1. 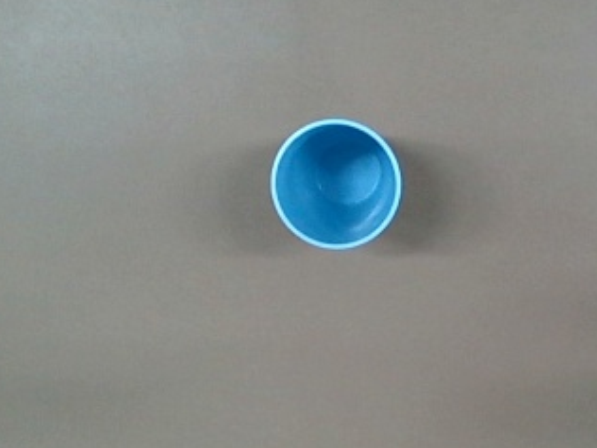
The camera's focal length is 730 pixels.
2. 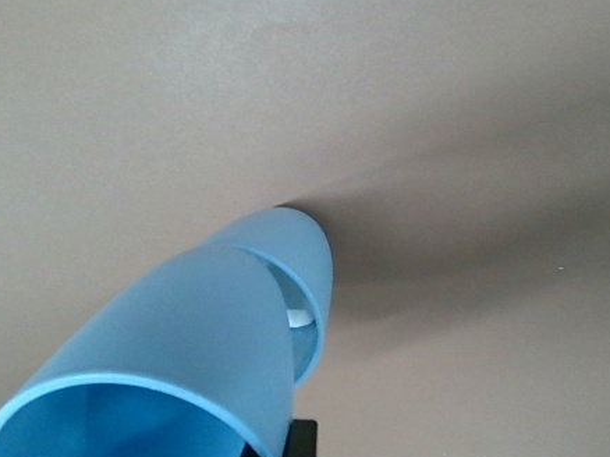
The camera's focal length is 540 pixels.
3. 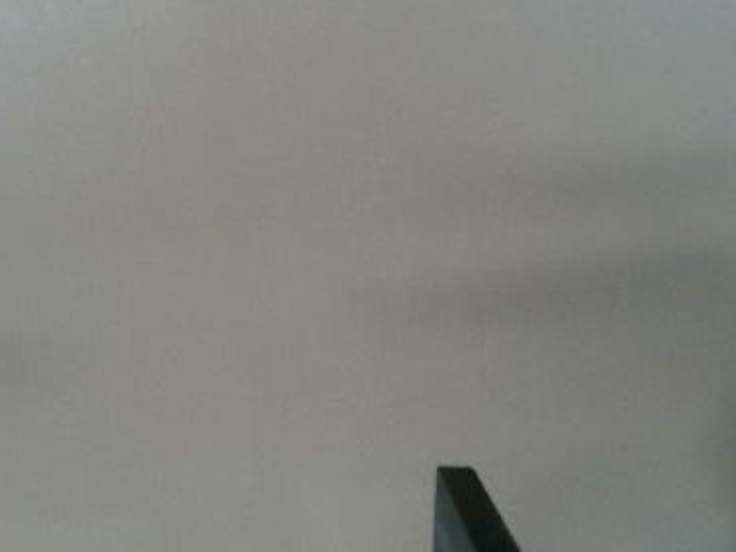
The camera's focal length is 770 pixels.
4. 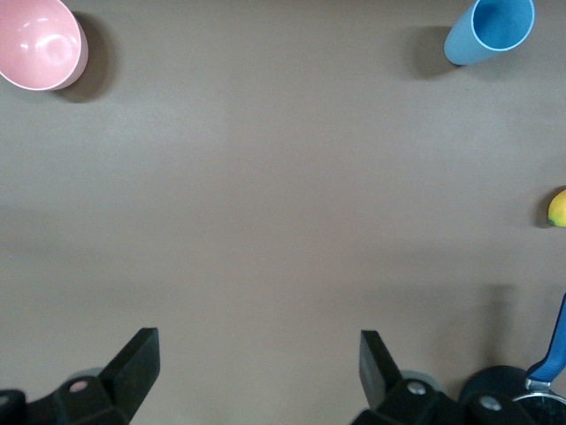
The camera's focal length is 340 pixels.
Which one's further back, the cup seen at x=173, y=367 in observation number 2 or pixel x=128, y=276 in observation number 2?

Pixel x=128, y=276 in observation number 2

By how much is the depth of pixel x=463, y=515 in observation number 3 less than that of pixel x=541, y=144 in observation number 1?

38.9 centimeters

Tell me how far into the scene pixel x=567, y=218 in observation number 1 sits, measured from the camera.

52.9 centimeters

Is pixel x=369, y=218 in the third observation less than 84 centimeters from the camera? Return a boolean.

True

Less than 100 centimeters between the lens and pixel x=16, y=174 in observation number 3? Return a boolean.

True

